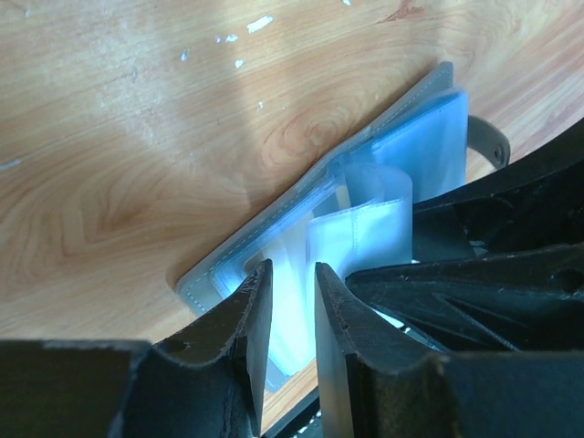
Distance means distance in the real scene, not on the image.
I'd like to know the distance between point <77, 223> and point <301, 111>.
8.3 centimetres
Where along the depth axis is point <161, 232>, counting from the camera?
12.8 centimetres
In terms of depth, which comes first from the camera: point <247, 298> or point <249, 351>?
point <249, 351>
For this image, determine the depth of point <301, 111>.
14.5 centimetres
